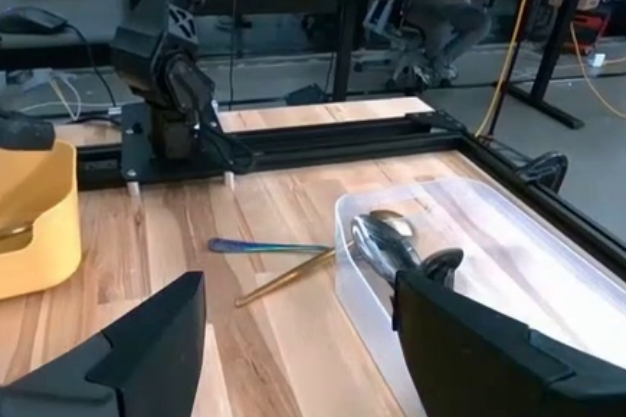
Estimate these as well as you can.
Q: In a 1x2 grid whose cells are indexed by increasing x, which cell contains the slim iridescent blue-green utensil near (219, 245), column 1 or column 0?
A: column 0
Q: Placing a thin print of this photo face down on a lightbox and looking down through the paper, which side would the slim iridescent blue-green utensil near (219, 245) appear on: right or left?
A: right
